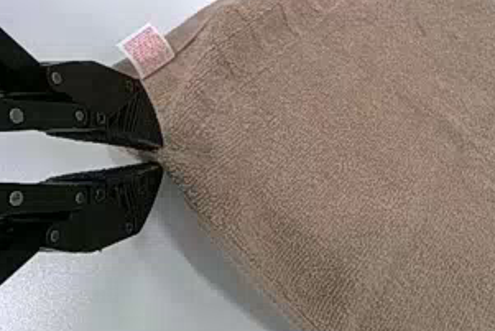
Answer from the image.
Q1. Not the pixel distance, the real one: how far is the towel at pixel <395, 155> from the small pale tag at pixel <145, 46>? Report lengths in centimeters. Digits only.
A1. 18.4

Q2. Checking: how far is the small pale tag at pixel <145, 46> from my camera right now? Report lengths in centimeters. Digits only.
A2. 24.0

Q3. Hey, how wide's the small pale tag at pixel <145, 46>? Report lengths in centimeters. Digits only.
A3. 2.7

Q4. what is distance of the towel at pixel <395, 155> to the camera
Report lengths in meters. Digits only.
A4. 0.240

